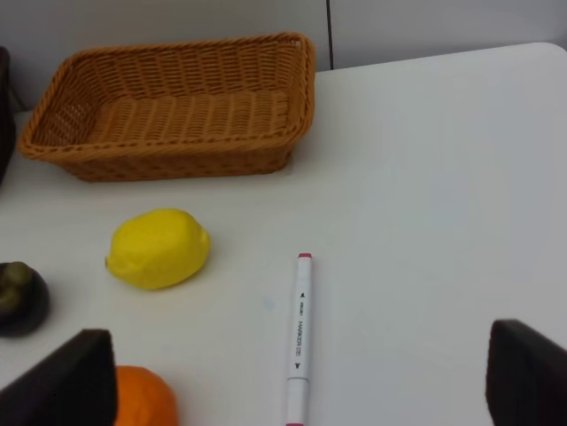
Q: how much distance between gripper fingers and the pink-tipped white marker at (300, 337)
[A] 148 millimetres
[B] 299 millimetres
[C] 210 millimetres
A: B
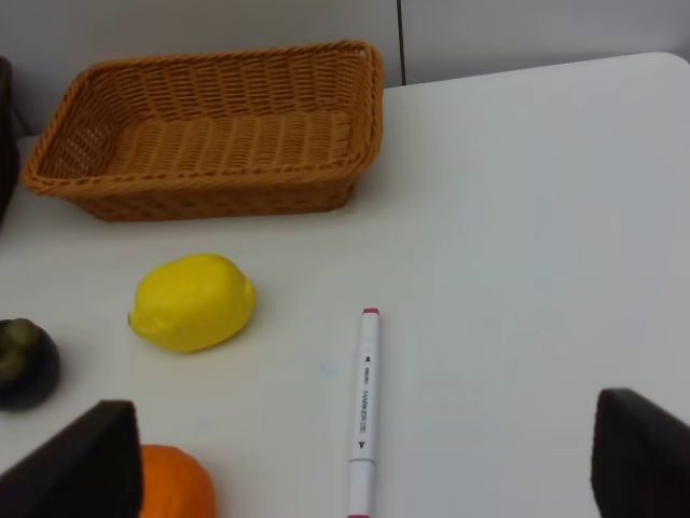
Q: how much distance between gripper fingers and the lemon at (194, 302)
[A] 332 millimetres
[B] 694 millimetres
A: A
